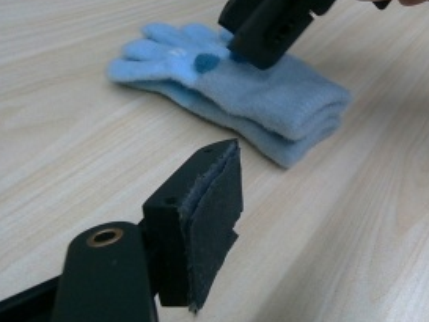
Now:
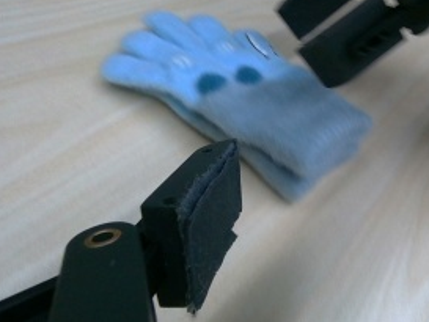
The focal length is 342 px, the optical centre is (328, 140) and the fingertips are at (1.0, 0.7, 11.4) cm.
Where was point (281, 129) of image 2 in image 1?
[270, 100]
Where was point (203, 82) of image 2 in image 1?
[199, 62]
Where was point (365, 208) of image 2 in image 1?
[353, 170]
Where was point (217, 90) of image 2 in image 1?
[212, 68]
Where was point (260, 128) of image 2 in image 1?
[251, 100]
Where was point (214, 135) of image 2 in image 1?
[212, 116]
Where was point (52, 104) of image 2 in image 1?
[67, 104]
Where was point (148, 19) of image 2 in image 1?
[144, 28]
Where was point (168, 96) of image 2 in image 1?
[169, 82]
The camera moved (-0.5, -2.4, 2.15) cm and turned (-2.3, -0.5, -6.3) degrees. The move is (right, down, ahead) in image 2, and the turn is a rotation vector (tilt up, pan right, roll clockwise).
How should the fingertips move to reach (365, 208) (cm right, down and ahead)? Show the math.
Same point in image 1: (353, 170)
Lens distortion: small
Corrected for the turn = (353, 170) rotated by (2.3, 0.5, 6.3) degrees = (353, 159)
Parallax in y = 159 - 208 = -49 px
Pixels from centre = 159 - 140 = 19 px
Depth = (focal length × move down - pixels from centre × move ahead) / parallax = (342 × (-2.4) - 19 × 2.15) / (-49) = (-820.8 - 40.85) / (-49) = -861.65 / (-49) = 17.6 cm
Right of the camera = (x - centre x) × depth / focal length = (365 - 328) × 17.6 / 342 = 1.9 cm
Down from the camera = (y - centre y) × depth / focal length = (208 - 140) × 17.6 / 342 = 3.5 cm
Offset = (right, down, depth) - fingertips = (1.9, 3.5, 17.6) - (1.0, 0.7, 11.4) = (0.9, 2.8, 6.2) cm
Between the fingers? no
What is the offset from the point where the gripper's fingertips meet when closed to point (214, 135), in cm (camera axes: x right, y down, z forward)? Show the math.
Same point in image 1: (212, 116)
Lens distortion: small
Corrected for the turn = (212, 116) rotated by (2.3, 0.5, 6.3) degrees = (219, 90)
Parallax in y = 90 - 135 = -45 px
Pixels from centre = 90 - 140 = -50 px
Depth = (focal length × move down - pixels from centre × move ahead) / parallax = (342 × (-2.4) - (-50) × 2.15) / (-45) = (-820.8 - (-107.5)) / (-45) = -713.3 / (-45) = 15.9 cm
Right of the camera = (x - centre x) × depth / focal length = (214 - 328) × 15.9 / 342 = -5.3 cm
Down from the camera = (y - centre y) × depth / focal length = (135 - 140) × 15.9 / 342 = -0.2 cm
Offset = (right, down, depth) - fingertips = (-5.3, -0.2, 15.9) - (1.0, 0.7, 11.4) = (-6.3, -0.9, 4.5) cm
Between the fingers? no
